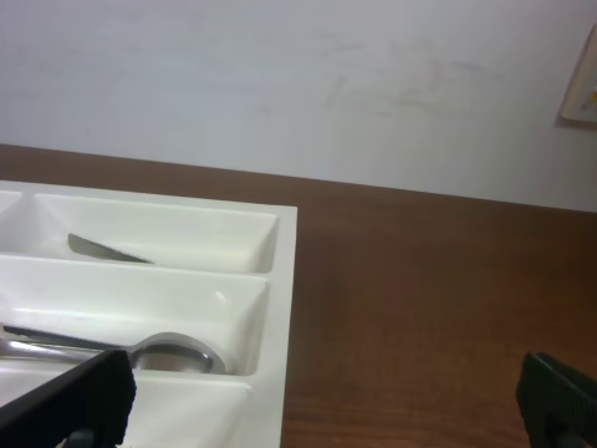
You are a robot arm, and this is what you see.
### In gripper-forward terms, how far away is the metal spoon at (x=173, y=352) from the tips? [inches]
6.1 inches.

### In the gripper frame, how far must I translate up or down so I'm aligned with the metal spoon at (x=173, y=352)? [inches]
5.4 inches down.

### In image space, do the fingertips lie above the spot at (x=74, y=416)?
Yes.

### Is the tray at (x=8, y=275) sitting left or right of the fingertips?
Left.

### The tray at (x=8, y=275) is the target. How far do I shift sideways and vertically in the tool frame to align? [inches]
9.7 inches left and 3.8 inches down.

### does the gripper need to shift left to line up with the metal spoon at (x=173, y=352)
Yes.

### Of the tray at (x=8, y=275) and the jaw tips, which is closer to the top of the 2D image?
The tray at (x=8, y=275).

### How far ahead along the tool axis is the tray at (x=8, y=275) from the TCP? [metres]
0.193 metres.

